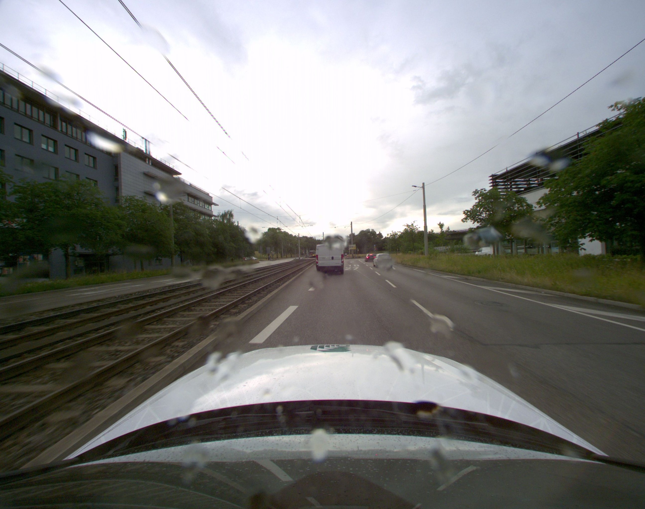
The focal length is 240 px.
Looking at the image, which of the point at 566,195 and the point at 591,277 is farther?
the point at 566,195

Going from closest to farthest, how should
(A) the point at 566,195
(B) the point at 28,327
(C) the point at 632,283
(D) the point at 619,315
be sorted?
(D) the point at 619,315 → (B) the point at 28,327 → (C) the point at 632,283 → (A) the point at 566,195

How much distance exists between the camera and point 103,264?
37.1 m

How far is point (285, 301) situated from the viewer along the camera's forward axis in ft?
24.3

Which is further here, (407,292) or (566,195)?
(566,195)

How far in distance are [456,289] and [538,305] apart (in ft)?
9.27

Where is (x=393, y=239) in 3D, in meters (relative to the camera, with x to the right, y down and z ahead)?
(13.76, -2.84, 49.96)

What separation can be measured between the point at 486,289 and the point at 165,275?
30583 millimetres

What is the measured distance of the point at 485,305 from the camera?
6458 millimetres

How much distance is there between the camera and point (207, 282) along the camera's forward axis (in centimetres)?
1526

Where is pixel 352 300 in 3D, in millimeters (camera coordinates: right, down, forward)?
(771, 1429, 7388)

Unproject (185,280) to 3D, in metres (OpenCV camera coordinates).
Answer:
(-8.75, 1.67, 14.89)

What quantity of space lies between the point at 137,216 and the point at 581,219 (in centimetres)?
3598

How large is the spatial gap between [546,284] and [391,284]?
558 centimetres

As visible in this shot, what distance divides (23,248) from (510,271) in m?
33.0

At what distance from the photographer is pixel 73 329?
16.4ft

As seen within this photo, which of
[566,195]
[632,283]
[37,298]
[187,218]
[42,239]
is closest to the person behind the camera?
[632,283]

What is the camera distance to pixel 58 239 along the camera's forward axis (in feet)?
62.9

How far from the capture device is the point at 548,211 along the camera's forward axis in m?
11.6

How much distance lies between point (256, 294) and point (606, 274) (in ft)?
43.4

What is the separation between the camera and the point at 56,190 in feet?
66.1

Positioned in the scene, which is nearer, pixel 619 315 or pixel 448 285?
pixel 619 315

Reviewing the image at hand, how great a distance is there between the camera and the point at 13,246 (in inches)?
793
